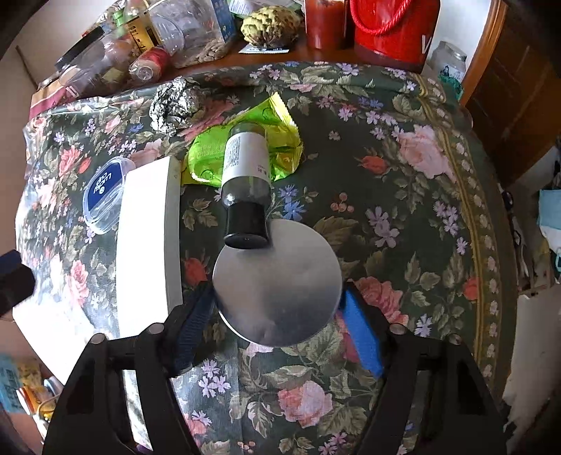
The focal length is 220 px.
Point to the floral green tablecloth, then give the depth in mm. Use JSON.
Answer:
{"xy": [403, 210], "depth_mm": 129}

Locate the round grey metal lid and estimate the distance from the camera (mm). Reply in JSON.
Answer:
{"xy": [276, 298], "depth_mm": 103}

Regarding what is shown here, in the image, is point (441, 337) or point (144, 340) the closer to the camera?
point (144, 340)

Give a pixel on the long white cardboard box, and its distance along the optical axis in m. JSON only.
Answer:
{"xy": [147, 245], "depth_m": 0.126}

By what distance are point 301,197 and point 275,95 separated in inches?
3.51

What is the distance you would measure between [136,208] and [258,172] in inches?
3.90

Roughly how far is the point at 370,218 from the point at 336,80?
0.479 feet

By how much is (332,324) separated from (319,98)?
0.612 ft

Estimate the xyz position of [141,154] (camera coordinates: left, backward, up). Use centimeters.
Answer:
(13.4, -18.0, 7.8)

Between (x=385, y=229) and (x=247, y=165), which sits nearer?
(x=247, y=165)

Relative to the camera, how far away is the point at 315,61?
0.656 ft

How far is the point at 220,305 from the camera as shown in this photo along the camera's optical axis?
104 millimetres

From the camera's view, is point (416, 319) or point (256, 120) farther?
point (256, 120)

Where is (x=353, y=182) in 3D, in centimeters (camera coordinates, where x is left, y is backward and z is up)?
(-5.5, -14.0, 3.4)

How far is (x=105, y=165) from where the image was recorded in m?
0.168

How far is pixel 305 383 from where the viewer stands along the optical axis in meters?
0.105

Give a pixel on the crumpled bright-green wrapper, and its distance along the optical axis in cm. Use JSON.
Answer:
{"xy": [206, 154], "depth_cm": 14.2}

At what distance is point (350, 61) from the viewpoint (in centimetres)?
19.4

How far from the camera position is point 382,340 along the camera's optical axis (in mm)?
66

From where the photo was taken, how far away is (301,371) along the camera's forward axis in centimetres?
10.8

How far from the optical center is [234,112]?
0.582 feet
